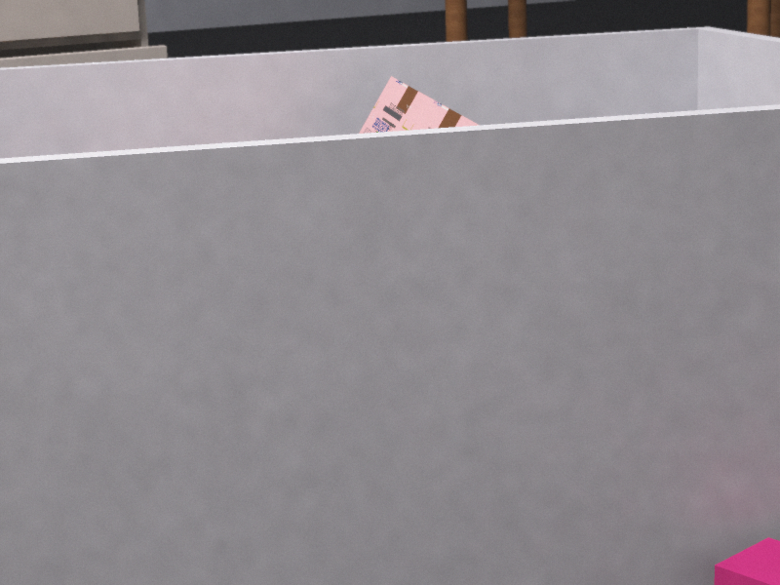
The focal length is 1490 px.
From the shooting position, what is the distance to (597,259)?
1.966ft

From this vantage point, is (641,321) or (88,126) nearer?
(641,321)

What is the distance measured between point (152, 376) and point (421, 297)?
0.358 ft

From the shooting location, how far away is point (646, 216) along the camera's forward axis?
0.60 meters

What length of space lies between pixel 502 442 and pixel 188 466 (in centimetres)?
12.8

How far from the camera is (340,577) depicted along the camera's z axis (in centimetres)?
60.9

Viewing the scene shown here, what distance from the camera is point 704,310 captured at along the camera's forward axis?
24.17 inches

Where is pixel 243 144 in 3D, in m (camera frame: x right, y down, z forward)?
(-0.056, -0.056, 0.564)

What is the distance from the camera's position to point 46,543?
58.0 cm

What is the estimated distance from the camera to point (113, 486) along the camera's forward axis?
58.0 cm

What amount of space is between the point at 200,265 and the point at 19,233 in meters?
0.07

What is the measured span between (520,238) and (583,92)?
1.373 feet

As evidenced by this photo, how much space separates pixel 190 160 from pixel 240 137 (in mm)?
394

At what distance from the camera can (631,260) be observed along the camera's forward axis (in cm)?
60.2

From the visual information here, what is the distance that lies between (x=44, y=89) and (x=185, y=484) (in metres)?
0.41

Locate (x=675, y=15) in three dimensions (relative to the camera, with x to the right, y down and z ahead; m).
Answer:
(0.791, -0.769, 4.130)

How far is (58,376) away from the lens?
566 millimetres

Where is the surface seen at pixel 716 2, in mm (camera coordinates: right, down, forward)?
(1002, -891, 4576)

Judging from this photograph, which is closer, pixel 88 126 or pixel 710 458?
pixel 710 458

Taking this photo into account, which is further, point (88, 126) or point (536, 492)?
point (88, 126)

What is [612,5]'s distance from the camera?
4.64 meters
